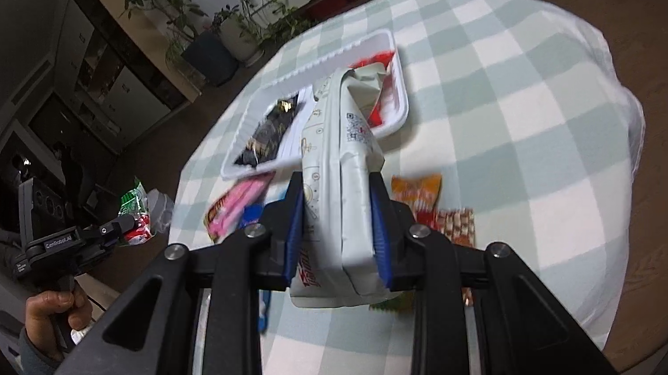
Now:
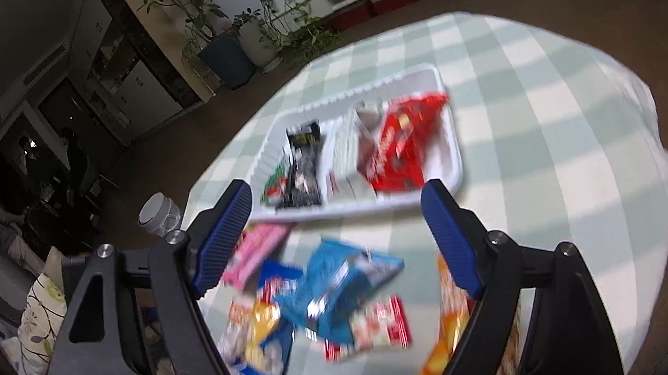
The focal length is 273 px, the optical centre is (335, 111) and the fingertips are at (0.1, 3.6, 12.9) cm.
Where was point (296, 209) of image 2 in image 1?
[270, 162]
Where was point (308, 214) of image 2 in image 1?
[281, 161]
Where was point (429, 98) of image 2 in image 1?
[379, 55]
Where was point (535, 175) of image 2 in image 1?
[479, 109]
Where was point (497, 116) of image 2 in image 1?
[444, 64]
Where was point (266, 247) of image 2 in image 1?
[247, 198]
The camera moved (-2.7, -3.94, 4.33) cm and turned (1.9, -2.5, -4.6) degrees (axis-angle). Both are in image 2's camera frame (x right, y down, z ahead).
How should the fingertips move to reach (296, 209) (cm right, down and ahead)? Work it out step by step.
Match in image 1: (270, 162)
Lens distortion: too large to triangulate
Depth ~ 28.8 cm
Right of the camera ~ -4.4 cm
Down from the camera ~ 11.0 cm
Offset = (right, down, depth) - fingertips = (-4.4, 11.0, 28.8) - (0.1, 3.6, 12.9) = (-4.5, 7.4, 15.9) cm
Between the fingers? no
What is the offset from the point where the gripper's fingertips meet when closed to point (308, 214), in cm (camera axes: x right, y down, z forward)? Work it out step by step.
Match in image 1: (281, 161)
Lens distortion: too large to triangulate
Depth ~ 26.3 cm
Right of the camera ~ -2.7 cm
Down from the camera ~ 10.5 cm
Offset = (right, down, depth) - fingertips = (-2.7, 10.5, 26.3) - (0.1, 3.6, 12.9) = (-2.8, 6.9, 13.4) cm
Between the fingers? no
